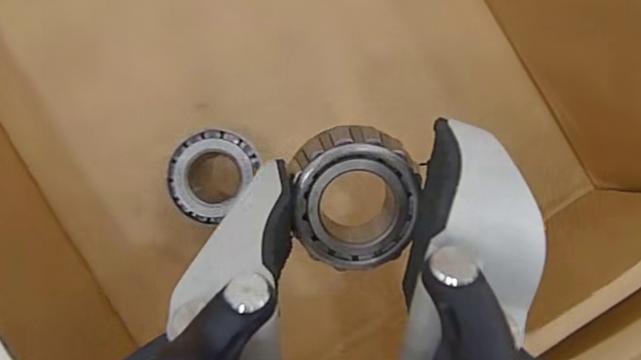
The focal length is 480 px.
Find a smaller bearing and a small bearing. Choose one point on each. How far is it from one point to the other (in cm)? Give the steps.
Smaller bearing: at (203, 198), depth ~ 18.8 cm
Small bearing: at (333, 154), depth ~ 11.9 cm
Gap in the image plane ~ 5.3 cm
Depth gap = 18.8 - 11.9 = 6.9 cm
Distance = sqrt(gap in the image plane**2 + depth gap**2) = sqrt(5.3**2 + 6.9**2) = 8.7 cm
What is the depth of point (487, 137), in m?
0.110
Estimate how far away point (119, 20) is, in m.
0.194
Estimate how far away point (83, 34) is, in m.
0.194
